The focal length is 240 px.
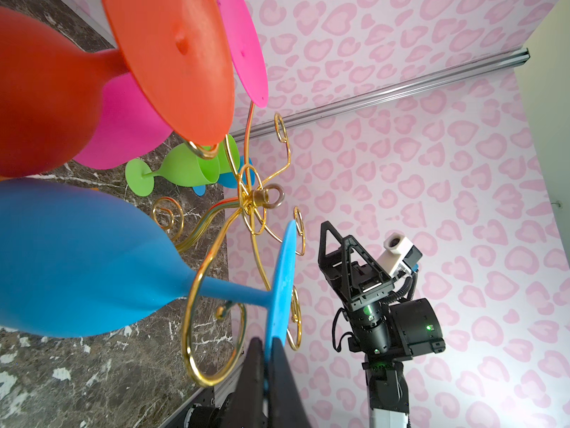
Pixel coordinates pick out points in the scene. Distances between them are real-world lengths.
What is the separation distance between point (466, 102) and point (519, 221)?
1.152 feet

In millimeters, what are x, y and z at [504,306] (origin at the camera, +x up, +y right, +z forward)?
(-235, 591, 708)

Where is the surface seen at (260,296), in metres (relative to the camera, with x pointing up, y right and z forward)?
(-0.033, -0.011, 0.102)

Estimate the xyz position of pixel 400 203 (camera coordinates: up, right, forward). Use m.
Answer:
(0.031, 0.359, 0.795)

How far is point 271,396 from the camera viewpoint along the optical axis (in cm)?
6.7

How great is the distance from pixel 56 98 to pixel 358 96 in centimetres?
85.8

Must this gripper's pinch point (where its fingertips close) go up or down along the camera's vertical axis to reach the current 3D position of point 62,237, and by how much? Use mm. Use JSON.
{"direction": "up", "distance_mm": 41}

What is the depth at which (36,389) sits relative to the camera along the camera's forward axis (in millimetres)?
271

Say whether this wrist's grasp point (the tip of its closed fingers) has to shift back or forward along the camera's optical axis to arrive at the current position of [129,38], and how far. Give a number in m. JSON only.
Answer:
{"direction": "back", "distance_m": 0.030}

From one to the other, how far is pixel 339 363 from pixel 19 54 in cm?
89.0

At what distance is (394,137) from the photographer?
0.816 meters

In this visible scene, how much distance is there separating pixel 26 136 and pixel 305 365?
2.859 feet

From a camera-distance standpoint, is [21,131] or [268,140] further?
[268,140]

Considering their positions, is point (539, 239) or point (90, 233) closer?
point (90, 233)

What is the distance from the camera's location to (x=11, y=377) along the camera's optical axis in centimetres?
25.0

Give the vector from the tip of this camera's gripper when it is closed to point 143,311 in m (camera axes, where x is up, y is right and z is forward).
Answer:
(0.004, -0.064, 0.024)

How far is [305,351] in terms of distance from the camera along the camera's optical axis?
79.8cm

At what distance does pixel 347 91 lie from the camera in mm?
795

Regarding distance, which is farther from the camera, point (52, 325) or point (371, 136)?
point (371, 136)

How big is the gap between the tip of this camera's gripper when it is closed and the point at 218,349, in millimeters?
690

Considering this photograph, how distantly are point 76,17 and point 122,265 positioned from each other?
52.9 centimetres

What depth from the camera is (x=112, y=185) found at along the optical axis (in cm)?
41.3

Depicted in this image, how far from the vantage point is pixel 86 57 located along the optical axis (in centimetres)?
11.1

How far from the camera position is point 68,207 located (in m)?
0.114

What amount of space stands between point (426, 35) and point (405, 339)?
676 millimetres
